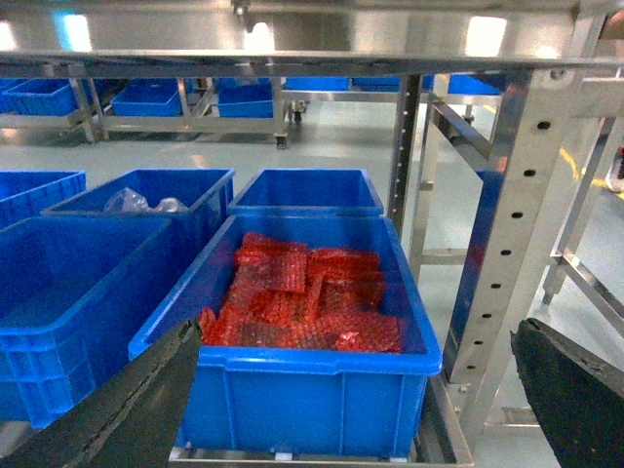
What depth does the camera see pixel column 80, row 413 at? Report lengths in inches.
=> 2.7 in.
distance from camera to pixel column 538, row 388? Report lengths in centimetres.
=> 9.0 cm.
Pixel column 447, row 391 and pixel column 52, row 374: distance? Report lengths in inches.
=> 21.3 in.
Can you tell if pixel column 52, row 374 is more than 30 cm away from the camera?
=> Yes.
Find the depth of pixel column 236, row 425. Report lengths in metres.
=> 0.478 m.
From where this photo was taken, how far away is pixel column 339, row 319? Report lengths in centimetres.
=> 61.8 cm.
